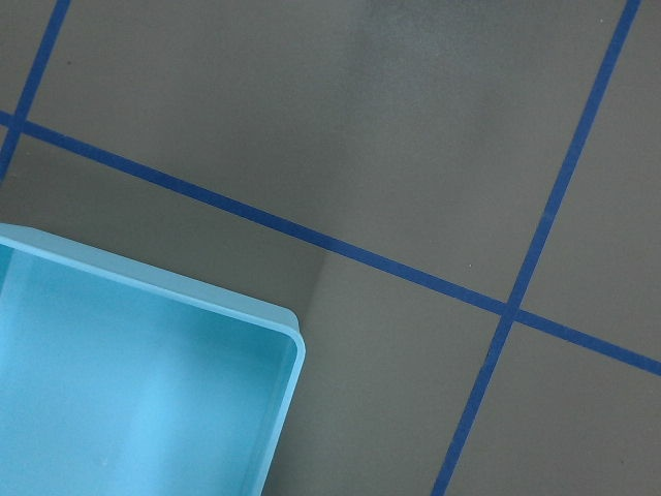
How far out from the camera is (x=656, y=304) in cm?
36.6

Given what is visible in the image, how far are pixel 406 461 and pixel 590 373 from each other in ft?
0.518

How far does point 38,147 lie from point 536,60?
383mm

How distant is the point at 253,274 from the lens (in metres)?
0.365

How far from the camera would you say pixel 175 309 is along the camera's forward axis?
0.362 meters

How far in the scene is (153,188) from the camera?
36.2cm

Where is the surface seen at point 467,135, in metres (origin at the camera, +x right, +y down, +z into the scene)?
(0.104, -0.084, 0.362)

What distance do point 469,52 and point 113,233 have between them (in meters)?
0.303

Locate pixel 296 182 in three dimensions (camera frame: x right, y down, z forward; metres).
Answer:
(-0.026, -0.049, 0.363)

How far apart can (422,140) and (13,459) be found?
0.400 meters

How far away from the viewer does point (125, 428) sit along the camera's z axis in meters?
0.363

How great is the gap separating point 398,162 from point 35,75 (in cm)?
28.2

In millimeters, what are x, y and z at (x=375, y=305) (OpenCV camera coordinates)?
(34, 45, 366)

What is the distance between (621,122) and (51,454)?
0.505 metres

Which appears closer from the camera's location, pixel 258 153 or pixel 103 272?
pixel 103 272

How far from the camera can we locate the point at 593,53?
360 mm

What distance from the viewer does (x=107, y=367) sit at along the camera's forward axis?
36.2 cm

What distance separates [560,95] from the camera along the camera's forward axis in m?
0.361

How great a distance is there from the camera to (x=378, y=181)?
363mm

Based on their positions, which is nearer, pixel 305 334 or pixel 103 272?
pixel 103 272
